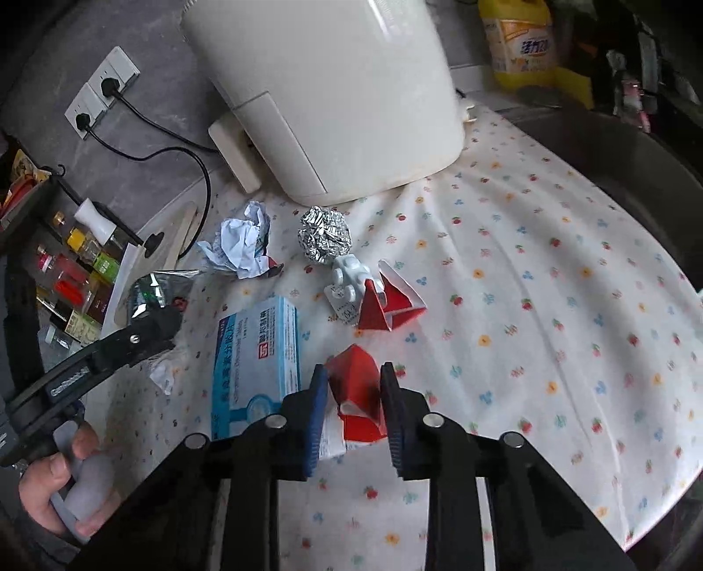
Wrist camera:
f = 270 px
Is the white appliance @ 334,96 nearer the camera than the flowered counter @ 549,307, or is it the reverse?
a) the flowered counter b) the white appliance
a
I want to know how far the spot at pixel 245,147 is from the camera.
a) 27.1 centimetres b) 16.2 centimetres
a
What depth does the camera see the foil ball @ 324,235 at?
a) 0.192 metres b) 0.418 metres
a
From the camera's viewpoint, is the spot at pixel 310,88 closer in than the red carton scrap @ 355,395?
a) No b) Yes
a
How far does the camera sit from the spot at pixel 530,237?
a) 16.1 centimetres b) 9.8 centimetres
a
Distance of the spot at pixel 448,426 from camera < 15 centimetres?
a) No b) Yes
b
